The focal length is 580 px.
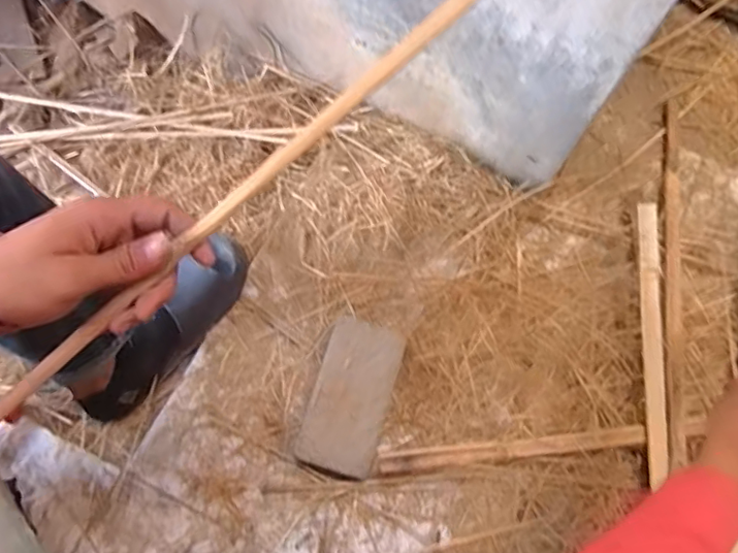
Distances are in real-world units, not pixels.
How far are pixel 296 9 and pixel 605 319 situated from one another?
656 millimetres

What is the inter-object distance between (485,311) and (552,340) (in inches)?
4.23

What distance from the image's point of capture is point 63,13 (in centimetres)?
108.5

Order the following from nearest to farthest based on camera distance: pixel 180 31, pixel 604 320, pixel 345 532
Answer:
1. pixel 345 532
2. pixel 604 320
3. pixel 180 31

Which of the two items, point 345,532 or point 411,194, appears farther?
point 411,194

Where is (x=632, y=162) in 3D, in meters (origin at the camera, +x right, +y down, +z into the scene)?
(0.461, -0.200, 1.023)

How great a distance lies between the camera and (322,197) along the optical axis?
95.0 cm

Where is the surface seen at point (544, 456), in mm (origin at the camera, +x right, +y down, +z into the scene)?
(240, 246, 788)

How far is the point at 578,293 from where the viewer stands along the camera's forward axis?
36.06 inches

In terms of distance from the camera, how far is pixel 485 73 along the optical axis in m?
0.789

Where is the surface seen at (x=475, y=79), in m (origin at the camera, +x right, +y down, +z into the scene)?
(0.147, -0.272, 0.808)

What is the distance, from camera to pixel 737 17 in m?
1.116

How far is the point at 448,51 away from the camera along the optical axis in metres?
0.778

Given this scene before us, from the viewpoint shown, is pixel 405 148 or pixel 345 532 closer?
pixel 345 532

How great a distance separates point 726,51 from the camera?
1100mm

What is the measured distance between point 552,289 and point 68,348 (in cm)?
73.0

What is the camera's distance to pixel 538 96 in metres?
0.780

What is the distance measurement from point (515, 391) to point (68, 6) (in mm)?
1060

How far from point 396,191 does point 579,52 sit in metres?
0.343

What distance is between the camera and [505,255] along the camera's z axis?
0.914m

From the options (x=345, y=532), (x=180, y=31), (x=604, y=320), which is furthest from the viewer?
(x=180, y=31)

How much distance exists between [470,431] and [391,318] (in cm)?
20.2

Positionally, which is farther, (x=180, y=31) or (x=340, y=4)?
(x=180, y=31)
